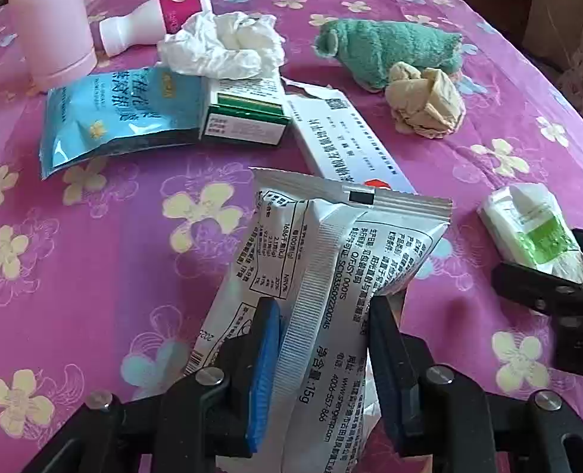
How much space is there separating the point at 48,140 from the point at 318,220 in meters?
0.165

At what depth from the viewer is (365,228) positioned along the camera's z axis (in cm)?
12.9

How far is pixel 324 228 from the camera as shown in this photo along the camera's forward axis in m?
0.129

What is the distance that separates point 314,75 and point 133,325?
234mm

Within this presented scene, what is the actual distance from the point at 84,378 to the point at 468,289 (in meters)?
0.201

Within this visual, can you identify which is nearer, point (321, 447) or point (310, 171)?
point (321, 447)

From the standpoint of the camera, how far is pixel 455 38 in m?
0.239

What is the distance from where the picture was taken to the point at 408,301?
17.5cm

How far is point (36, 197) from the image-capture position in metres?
0.202

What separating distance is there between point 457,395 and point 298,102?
201 mm

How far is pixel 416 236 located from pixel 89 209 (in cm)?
18.4

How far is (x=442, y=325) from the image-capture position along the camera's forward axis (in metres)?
0.168

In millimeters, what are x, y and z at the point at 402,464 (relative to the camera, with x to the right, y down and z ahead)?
(46, 101, 131)

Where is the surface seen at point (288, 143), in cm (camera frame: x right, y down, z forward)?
(-0.2, -6.0, 23.2)

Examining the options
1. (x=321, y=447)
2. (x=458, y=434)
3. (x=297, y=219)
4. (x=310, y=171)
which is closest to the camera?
(x=458, y=434)

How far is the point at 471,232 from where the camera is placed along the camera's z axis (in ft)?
0.657

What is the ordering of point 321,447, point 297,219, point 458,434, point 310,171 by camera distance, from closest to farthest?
point 458,434 → point 321,447 → point 297,219 → point 310,171

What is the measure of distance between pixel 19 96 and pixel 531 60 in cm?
180.6

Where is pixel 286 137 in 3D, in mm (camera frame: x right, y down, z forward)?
(-4, -65, 234)

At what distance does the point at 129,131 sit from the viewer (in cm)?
18.3

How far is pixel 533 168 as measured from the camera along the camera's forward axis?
237mm

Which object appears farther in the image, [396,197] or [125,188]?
[125,188]

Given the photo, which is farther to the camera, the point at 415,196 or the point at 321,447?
the point at 415,196
